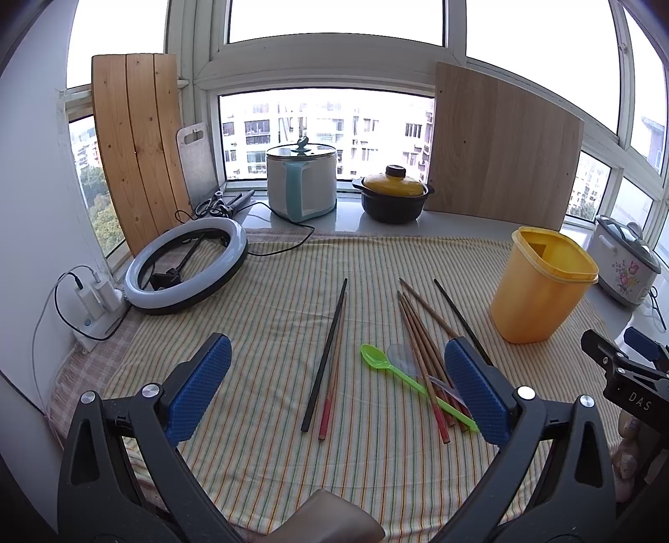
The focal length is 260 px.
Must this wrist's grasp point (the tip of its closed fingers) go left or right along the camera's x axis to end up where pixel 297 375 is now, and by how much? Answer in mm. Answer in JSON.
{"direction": "left", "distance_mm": 43}

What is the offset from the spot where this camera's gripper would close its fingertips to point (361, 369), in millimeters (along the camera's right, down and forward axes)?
(31, 88, 151)

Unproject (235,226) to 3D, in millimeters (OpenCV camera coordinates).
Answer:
(-181, -69, 441)

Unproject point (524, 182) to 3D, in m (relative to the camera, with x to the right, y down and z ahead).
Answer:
(0.555, -0.240, 0.582)

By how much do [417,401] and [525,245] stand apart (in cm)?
22.6

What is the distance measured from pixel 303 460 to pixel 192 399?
0.189m

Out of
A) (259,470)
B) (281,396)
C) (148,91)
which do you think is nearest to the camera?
(259,470)

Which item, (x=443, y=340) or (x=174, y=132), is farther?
(x=174, y=132)

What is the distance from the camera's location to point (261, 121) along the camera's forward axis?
64.6 centimetres

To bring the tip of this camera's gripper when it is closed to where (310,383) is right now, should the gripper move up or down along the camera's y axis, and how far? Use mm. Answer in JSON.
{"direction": "down", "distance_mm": 98}

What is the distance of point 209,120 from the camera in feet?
1.936

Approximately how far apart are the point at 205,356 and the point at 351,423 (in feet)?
0.662

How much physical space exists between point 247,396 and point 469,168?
0.694 metres

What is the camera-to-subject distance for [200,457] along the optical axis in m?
0.178

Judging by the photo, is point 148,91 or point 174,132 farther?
point 174,132

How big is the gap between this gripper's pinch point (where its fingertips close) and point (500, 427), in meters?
0.092

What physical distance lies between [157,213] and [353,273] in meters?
0.440

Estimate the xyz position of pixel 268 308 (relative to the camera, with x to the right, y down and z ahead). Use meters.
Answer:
(-0.095, 0.063, 0.354)

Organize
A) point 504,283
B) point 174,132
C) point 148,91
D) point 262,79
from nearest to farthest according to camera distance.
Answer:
point 504,283, point 148,91, point 174,132, point 262,79

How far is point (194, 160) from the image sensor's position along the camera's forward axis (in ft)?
1.887

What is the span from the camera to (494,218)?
0.654 meters

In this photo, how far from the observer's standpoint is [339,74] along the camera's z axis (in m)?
0.510

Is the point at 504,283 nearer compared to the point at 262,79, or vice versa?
the point at 504,283

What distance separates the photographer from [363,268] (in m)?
0.435

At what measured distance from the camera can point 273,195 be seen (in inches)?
22.19

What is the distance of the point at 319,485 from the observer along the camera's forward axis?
172 millimetres

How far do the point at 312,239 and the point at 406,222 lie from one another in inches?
9.15
